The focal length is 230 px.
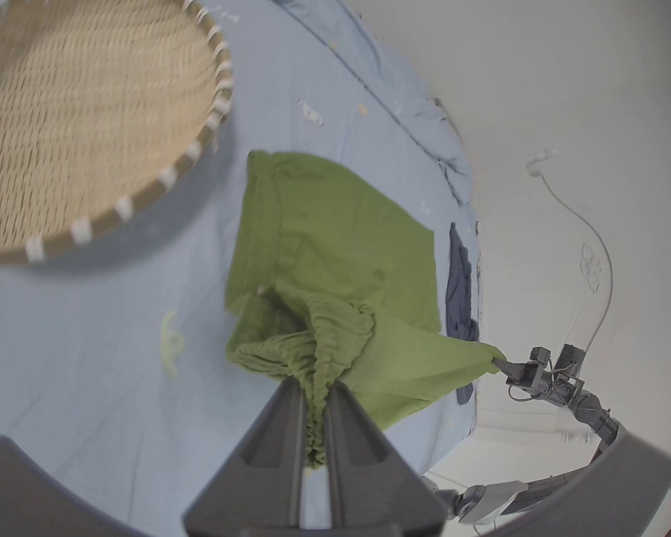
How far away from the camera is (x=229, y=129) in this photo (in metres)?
0.202

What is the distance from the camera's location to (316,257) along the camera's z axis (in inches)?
9.49

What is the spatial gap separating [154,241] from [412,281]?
1.364 ft

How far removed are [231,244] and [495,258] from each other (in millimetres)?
1231

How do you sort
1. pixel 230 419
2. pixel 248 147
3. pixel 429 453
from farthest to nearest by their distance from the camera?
pixel 429 453
pixel 248 147
pixel 230 419

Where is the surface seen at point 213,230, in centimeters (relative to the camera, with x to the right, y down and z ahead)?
(-11.0, -3.5, 18.5)

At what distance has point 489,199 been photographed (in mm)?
1144

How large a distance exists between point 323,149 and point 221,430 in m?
0.367

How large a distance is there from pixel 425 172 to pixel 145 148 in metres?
0.697

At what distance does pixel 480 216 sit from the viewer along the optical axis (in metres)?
1.162

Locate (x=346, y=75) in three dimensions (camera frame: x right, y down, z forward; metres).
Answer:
(0.033, -0.426, 0.404)

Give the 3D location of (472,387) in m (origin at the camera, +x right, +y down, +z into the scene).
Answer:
(0.520, 0.443, 0.721)

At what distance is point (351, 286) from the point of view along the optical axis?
28.1cm

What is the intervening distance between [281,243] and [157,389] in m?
0.170

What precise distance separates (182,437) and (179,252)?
0.162 meters

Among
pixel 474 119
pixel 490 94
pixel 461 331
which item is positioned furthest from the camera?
pixel 474 119

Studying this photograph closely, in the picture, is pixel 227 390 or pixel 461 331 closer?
pixel 227 390

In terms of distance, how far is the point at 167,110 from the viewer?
14.0 cm

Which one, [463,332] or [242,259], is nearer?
[242,259]

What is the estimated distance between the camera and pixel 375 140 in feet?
1.436

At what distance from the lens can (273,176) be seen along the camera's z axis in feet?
0.740

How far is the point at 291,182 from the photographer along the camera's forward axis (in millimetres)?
235

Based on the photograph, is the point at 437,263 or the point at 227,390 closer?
the point at 227,390
